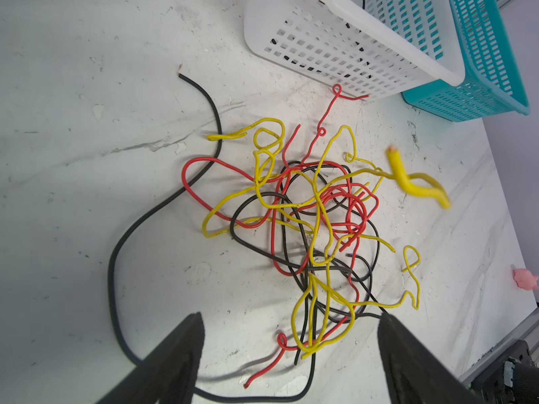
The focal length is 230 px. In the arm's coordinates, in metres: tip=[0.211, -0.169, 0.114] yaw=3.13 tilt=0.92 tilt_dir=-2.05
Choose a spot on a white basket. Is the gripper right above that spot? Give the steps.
White basket: at (341, 46)
Spot straight below the gripper: (226, 307)
Gap right in the picture ~ 0.068 m
Gap up in the picture ~ 0.212 m
Picture right, in the arm's axes = (cos(yaw), sin(yaw)) = (cos(3.13), sin(3.13)) = (-1.000, 0.012)
Picture up, in the arm's axes = (-sin(yaw), cos(yaw)) = (-0.012, -1.000)
Move = gap right * picture right + gap up * picture up = 0.068 * (-1.000, 0.012) + 0.212 * (-0.012, -1.000) = (-0.071, -0.211) m
Goal = tip + move = (0.211, -0.169) + (-0.071, -0.211) = (0.140, -0.380) m
Distance to move = sqrt((-0.071)**2 + (-0.211)**2) = 0.223 m
Lined up (within 0.02 m)? 0.223 >= 0.02, so no
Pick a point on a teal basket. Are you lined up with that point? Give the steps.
Teal basket: at (491, 93)
Spot straight below the gripper: (226, 307)
Gap right in the picture ~ 0.312 m
Gap up in the picture ~ 0.244 m
Picture right, in the arm's axes = (cos(yaw), sin(yaw)) = (cos(3.13), sin(3.13)) = (-1.000, 0.012)
Picture up, in the arm's axes = (-sin(yaw), cos(yaw)) = (-0.012, -1.000)
Move = gap right * picture right + gap up * picture up = 0.312 * (-1.000, 0.012) + 0.244 * (-0.012, -1.000) = (-0.315, -0.240) m
Goal = tip + move = (0.211, -0.169) + (-0.315, -0.240) = (-0.104, -0.409) m
Distance to move = sqrt((-0.315)**2 + (-0.240)**2) = 0.396 m
Lined up (within 0.02 m)? 0.396 >= 0.02, so no
